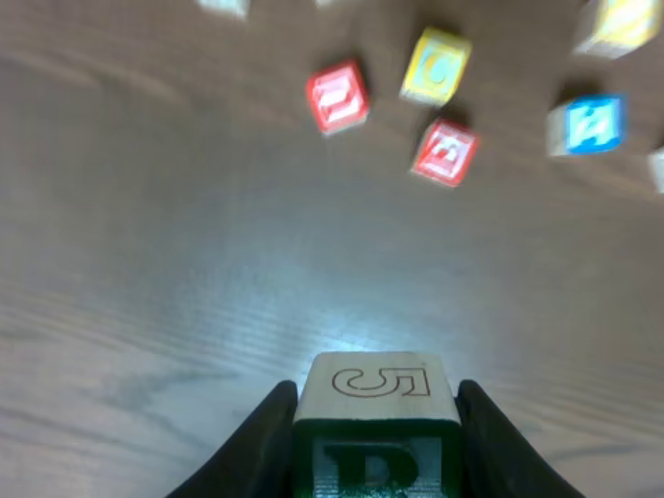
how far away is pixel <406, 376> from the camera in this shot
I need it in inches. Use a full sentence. Pixel <406, 376> is at a depth of 3.4in.
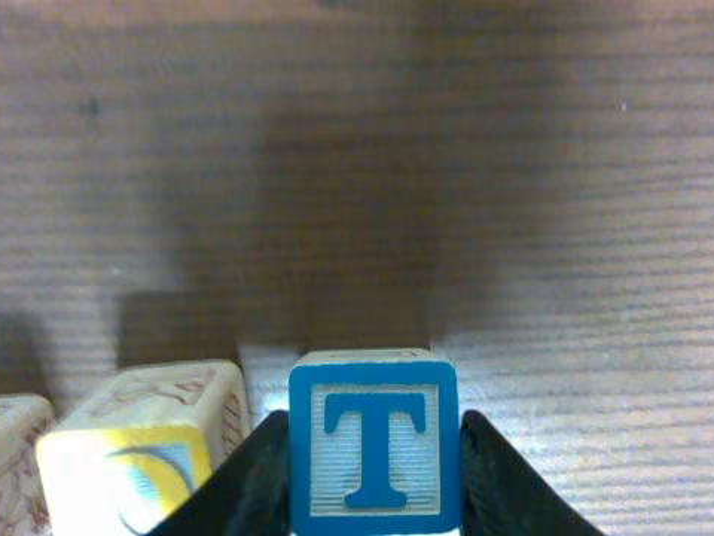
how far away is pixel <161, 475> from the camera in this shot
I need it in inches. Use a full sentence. Pixel <161, 475> is at a depth of 3.4in.
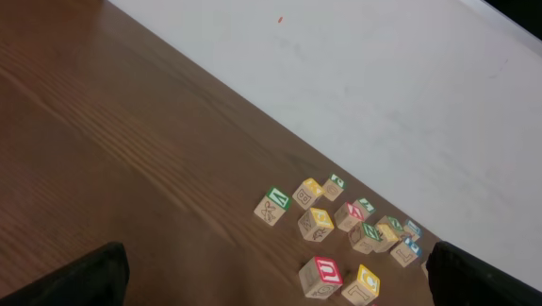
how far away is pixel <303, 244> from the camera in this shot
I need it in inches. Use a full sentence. Pixel <303, 244> is at a depth of 15.1in.
